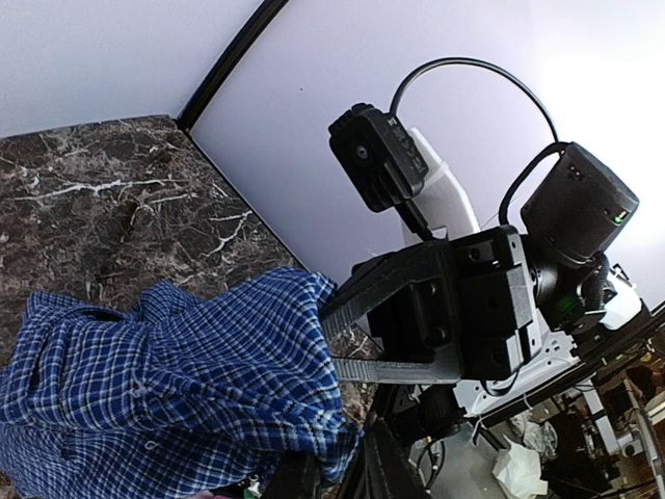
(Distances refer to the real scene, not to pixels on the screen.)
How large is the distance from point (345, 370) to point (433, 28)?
60.4 centimetres

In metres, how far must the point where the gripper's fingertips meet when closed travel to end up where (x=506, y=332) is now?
0.089

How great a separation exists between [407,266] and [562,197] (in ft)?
0.356

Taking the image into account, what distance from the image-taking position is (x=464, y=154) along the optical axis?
579 millimetres

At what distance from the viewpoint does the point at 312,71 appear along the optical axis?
0.628 meters

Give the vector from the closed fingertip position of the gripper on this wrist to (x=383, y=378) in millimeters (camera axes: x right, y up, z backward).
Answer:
(20, 1, -45)

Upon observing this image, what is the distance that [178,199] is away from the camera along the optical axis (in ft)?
1.857

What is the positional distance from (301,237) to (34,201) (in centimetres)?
51.4

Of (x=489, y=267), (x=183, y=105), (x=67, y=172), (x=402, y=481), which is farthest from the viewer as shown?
(x=183, y=105)

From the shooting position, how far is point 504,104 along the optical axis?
20.59 inches

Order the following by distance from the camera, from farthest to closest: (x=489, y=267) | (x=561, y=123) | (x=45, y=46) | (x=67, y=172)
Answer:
(x=561, y=123) → (x=67, y=172) → (x=45, y=46) → (x=489, y=267)

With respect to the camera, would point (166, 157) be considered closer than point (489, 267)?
No

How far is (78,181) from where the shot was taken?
1.406 feet

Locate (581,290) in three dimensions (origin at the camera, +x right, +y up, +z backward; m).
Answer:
(0.181, -0.031, -0.210)

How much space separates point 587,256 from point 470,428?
0.753 meters

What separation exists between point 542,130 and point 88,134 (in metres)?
0.772

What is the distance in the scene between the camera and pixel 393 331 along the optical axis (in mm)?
166

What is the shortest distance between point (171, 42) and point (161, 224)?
0.325 meters

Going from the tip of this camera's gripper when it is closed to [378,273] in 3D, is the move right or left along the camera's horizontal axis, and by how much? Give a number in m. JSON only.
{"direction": "right", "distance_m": 0.019}

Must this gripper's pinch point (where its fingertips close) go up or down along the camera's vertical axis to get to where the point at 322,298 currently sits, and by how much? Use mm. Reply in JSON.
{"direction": "up", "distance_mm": 33}

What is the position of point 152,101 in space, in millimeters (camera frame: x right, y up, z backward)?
(-350, 291, -612)

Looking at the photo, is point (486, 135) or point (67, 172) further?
point (486, 135)

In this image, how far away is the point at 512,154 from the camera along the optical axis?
54.7cm

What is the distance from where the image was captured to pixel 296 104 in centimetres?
66.1

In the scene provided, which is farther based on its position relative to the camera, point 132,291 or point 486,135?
point 486,135

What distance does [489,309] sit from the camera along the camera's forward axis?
0.145 m

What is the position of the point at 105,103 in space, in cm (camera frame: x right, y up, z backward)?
(-39.1, 25.2, -50.8)
